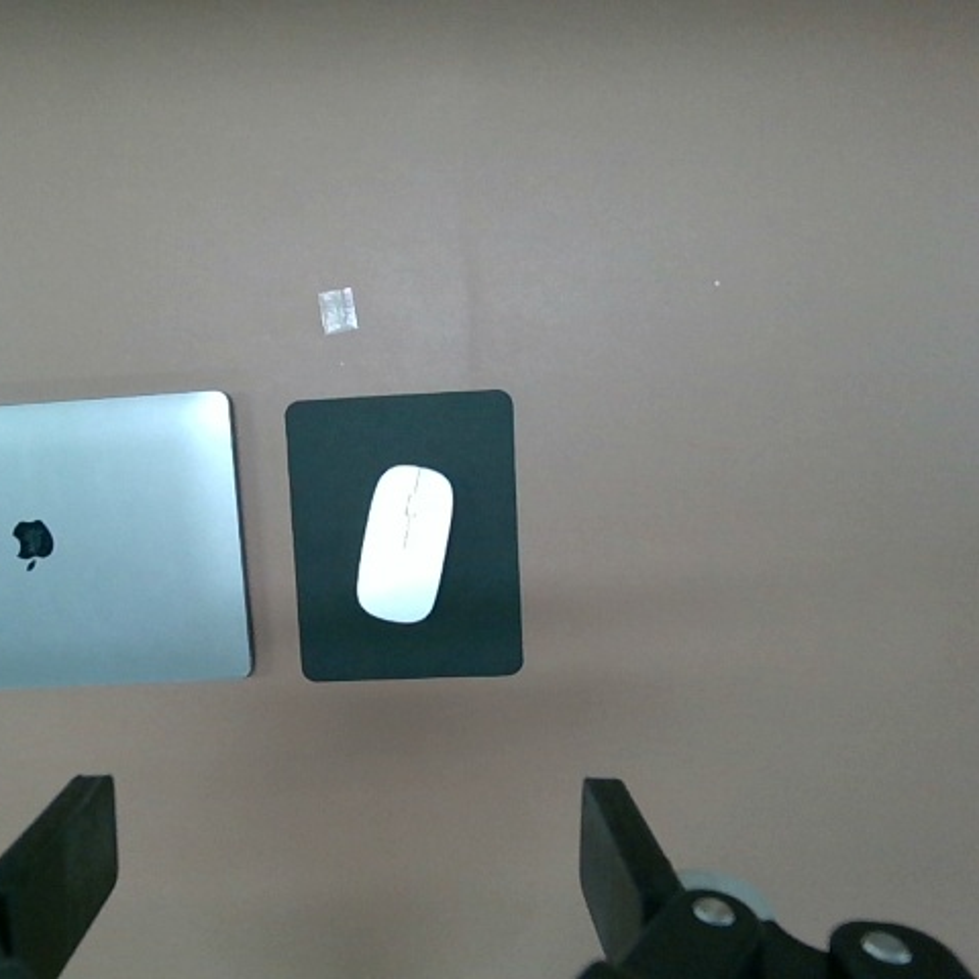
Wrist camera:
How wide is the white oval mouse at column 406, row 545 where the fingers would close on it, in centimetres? Looks like 6 centimetres.
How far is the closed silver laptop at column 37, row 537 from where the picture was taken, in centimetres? Approximately 58 centimetres.
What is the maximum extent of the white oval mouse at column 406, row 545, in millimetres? 113 millimetres end to end.
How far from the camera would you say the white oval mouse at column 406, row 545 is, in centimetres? I'd say 56 centimetres.
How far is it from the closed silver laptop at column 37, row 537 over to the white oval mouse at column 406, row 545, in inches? ~11 inches
